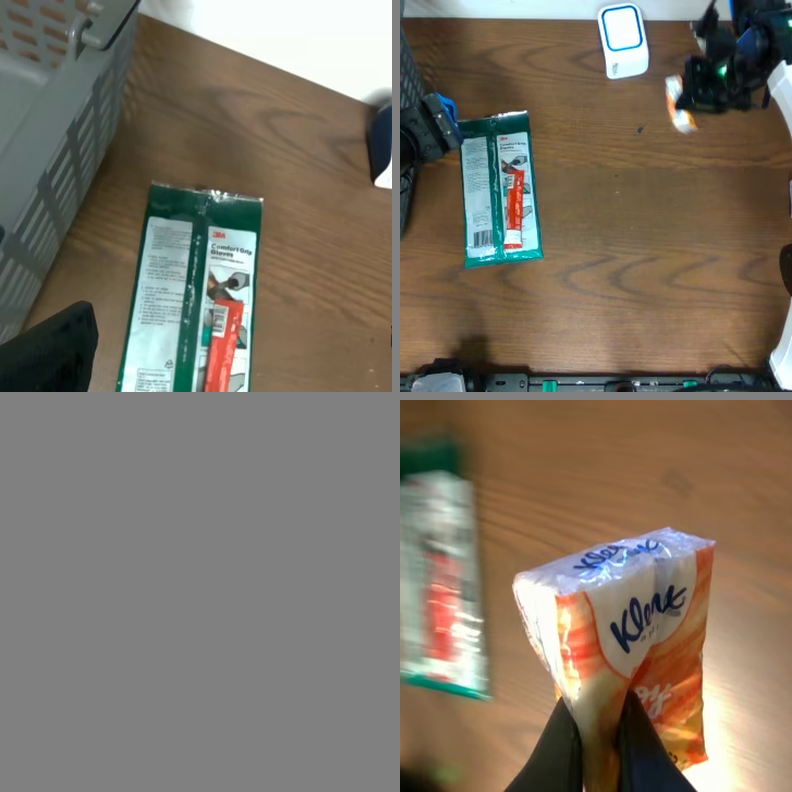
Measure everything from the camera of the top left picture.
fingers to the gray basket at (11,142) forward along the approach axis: 0.126 m
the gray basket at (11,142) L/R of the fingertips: left
